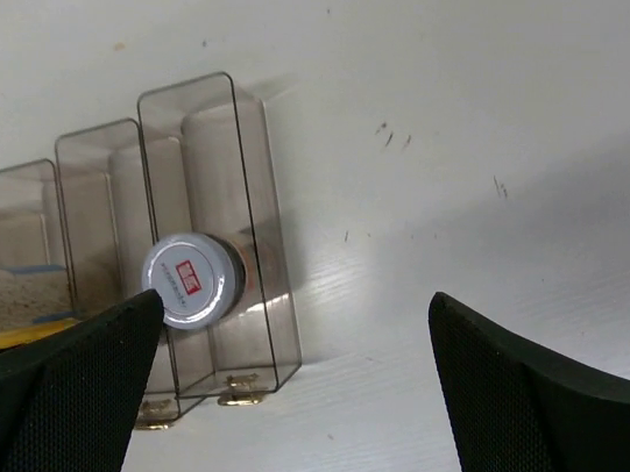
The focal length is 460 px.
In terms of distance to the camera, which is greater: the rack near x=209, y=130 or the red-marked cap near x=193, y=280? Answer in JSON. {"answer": "rack"}
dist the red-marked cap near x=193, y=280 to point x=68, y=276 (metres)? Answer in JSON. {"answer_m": 0.159}
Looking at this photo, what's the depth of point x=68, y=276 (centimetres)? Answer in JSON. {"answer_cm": 37.6}
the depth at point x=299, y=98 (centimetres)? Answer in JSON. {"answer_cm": 37.0}
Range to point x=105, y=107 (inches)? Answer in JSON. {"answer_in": 16.4}
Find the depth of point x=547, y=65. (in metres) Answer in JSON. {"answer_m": 0.325}
